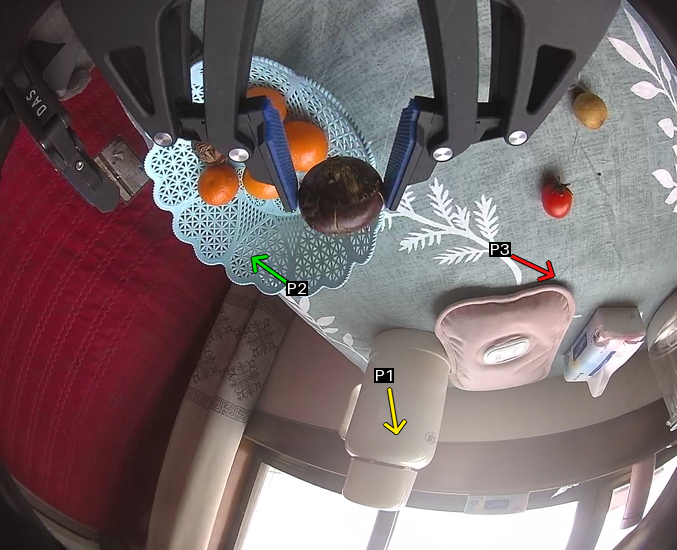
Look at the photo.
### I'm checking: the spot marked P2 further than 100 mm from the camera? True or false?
true

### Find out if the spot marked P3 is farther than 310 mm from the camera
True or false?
false

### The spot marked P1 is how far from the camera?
259 mm or so.

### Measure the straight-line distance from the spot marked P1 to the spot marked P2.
roughly 259 mm

